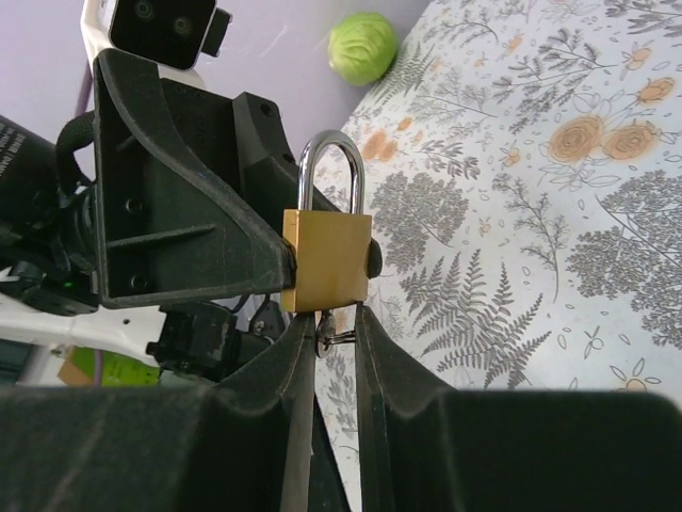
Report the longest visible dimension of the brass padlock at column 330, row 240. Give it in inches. roughly 2.2 inches
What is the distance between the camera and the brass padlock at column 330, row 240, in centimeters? roughly 13.3 centimeters
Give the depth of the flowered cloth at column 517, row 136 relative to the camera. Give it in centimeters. roughly 36.5 centimeters
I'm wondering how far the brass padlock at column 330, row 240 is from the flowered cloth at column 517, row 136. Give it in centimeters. roughly 29.9 centimeters
